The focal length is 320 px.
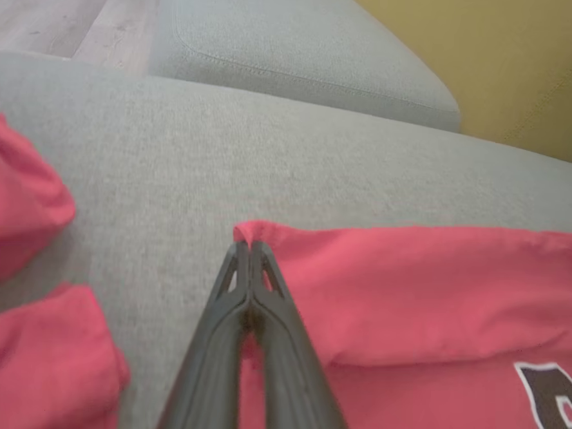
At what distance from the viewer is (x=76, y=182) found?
0.153m

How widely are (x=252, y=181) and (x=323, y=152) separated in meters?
0.077

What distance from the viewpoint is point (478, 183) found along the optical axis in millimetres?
297

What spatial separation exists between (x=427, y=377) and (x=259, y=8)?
0.597m

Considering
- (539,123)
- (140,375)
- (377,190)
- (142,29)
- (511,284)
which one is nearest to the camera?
(140,375)

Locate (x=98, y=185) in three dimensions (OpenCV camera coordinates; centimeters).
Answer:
(-9.9, -1.5, 15.6)

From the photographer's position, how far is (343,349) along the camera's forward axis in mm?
129

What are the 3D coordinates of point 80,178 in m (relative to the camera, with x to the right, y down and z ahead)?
(-0.110, -0.020, 0.156)

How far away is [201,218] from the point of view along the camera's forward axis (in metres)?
0.164

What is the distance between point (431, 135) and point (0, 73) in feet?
1.294

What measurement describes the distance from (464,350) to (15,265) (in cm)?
19.9

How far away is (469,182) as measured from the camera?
29.3cm

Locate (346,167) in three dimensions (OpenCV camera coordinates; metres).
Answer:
(0.045, -0.035, 0.244)

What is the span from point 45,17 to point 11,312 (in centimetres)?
144.1

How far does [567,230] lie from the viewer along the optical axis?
0.937 feet

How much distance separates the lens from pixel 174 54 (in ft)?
1.433

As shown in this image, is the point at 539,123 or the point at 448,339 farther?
the point at 539,123

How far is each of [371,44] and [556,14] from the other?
0.287m

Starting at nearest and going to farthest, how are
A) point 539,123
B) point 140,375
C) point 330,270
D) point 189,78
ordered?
point 140,375 < point 330,270 < point 189,78 < point 539,123

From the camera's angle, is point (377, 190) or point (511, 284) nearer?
point (511, 284)

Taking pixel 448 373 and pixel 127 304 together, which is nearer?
pixel 127 304

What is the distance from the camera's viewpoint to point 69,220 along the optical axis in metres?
0.115

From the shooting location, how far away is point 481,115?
64.3 centimetres
